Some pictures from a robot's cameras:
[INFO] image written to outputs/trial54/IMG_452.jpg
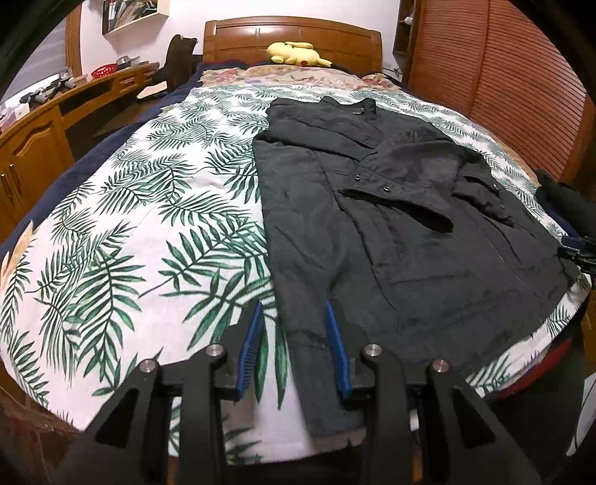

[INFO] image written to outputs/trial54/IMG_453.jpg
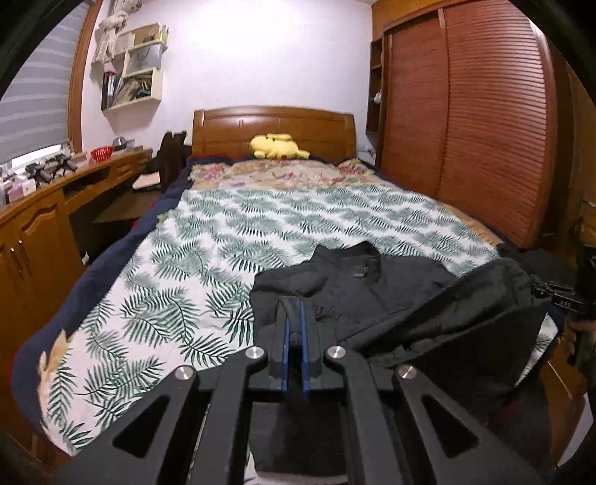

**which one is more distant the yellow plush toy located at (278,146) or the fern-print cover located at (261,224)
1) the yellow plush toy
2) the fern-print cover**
1

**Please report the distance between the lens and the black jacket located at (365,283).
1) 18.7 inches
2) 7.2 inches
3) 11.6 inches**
1

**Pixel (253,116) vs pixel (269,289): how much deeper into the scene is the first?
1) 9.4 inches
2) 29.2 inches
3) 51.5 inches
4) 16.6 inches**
3

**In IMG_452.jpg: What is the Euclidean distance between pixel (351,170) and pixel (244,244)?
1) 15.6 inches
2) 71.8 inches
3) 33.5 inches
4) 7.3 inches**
4

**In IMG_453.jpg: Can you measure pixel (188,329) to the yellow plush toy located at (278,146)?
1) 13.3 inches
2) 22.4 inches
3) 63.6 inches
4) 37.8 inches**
3

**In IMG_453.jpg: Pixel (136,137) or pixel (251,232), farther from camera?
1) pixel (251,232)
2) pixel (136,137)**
2

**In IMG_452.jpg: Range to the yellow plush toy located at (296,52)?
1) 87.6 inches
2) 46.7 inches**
2

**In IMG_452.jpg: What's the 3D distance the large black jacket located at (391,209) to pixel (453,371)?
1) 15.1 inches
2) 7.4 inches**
2

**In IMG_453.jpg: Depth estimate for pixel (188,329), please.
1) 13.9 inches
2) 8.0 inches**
1

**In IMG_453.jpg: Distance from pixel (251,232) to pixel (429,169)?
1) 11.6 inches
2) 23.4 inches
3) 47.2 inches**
3

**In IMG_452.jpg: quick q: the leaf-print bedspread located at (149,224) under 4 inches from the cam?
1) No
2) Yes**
1

